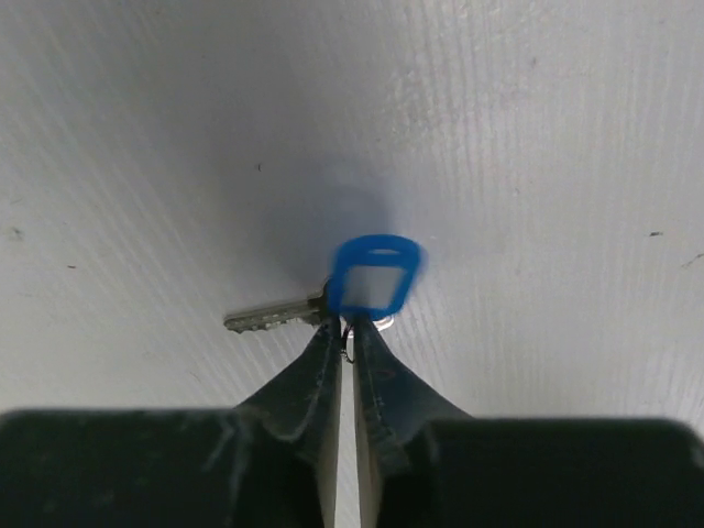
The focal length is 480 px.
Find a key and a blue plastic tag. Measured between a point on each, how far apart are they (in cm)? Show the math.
Key: at (307, 310), depth: about 15.1 cm
Blue plastic tag: at (378, 259), depth: about 14.1 cm
Difference across the image: about 2.7 cm
Depth difference = 15.1 - 14.1 = 1.0 cm
Total distance = sqrt(difference across the image^2 + depth difference^2) = sqrt(2.7^2 + 1.0^2) = 2.9 cm
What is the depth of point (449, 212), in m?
0.13
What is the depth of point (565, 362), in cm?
17.4
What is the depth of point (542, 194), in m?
0.13
